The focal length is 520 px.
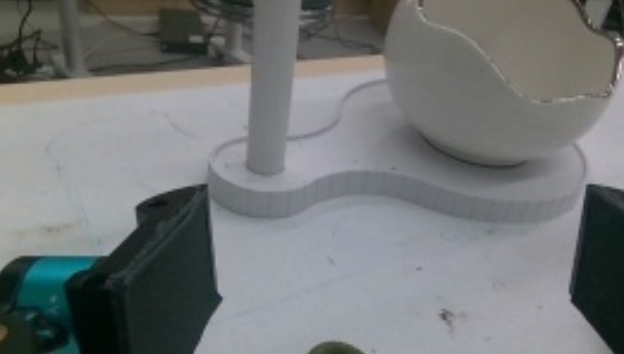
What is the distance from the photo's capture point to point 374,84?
1.290 ft

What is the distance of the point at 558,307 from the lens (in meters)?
0.23

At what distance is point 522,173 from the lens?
0.31 meters

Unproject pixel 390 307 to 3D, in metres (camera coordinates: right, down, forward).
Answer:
(0.033, 0.055, 0.214)

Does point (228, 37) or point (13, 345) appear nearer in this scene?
point (13, 345)

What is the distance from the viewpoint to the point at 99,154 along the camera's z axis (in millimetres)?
286

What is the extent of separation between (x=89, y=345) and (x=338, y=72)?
15.57 inches

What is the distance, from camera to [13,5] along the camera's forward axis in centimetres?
227.3

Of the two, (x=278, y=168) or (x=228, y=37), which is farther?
(x=228, y=37)

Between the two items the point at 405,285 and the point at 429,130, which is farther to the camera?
the point at 429,130

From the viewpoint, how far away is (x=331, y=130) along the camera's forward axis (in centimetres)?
31.9

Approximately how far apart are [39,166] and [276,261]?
134 mm

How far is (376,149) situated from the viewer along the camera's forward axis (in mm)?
304

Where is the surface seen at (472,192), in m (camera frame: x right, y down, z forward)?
(0.088, 0.009, 0.279)

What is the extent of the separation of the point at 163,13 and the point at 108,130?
224.4 cm

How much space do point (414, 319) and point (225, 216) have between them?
10.3 cm

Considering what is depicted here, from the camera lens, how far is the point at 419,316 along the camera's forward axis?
21.1cm

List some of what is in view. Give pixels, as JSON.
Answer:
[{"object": "glossy eggshell-shaped bowl", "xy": [498, 58]}]
